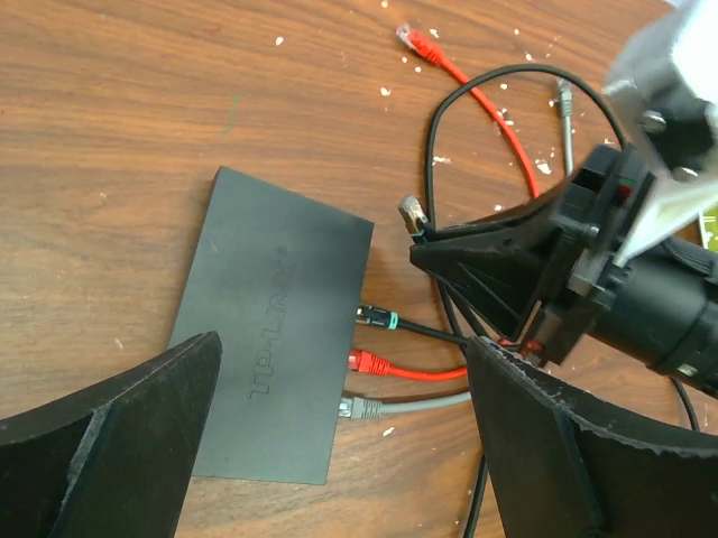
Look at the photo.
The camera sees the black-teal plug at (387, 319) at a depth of 11 in.
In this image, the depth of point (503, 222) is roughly 9 in.
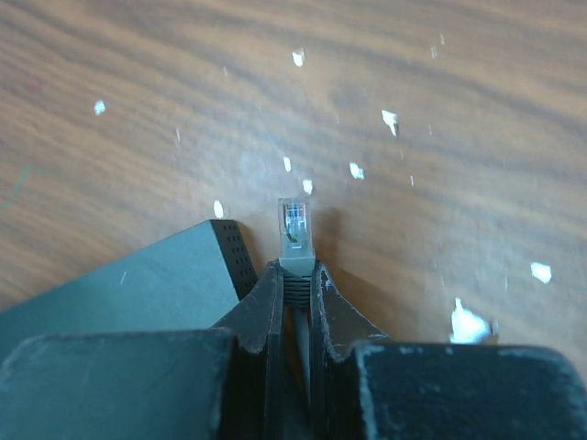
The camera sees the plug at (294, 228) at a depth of 5 in.
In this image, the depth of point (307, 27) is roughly 6 in.
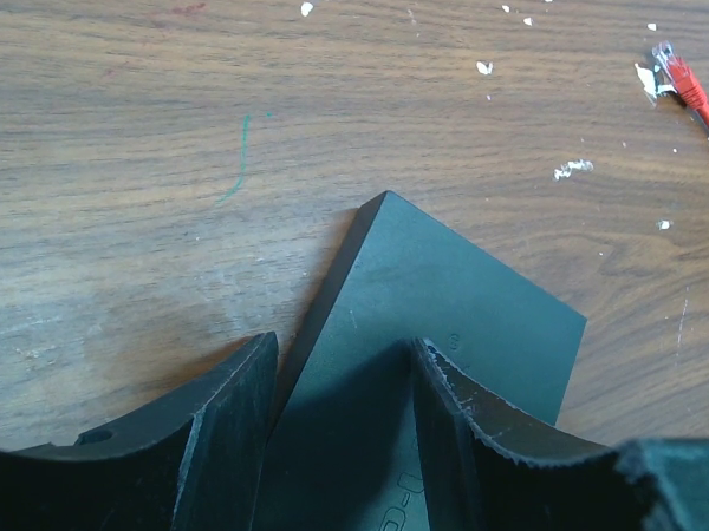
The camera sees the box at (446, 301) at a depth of 6 in.
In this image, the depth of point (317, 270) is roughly 7 in.
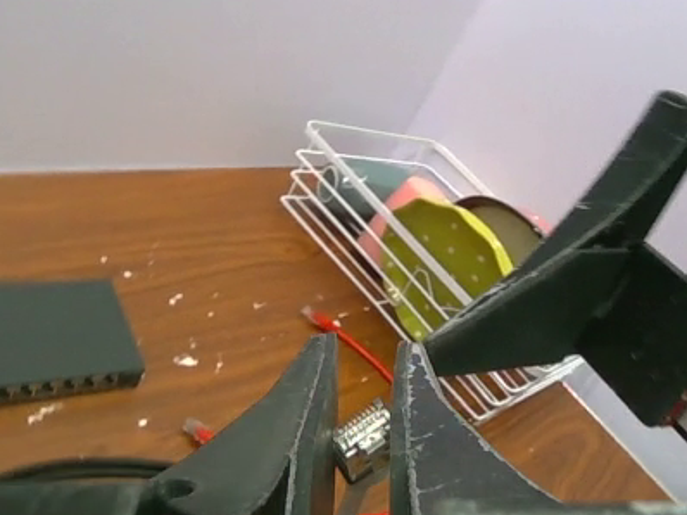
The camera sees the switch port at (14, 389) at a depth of 19 in.
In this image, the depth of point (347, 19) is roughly 33 in.
